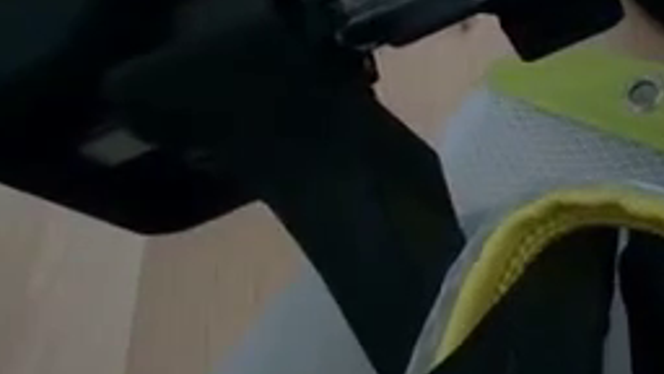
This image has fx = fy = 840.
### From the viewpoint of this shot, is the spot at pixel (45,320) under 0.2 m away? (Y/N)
N

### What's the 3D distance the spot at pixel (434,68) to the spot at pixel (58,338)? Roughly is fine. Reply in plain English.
That's roughly 0.15 m.

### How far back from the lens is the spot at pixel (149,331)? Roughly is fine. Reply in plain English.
I'd estimate 0.29 m.

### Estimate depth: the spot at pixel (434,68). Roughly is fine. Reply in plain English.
The camera is 0.31 m from the spot at pixel (434,68).

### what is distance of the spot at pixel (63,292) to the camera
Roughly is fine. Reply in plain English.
Looks like 0.31 m.

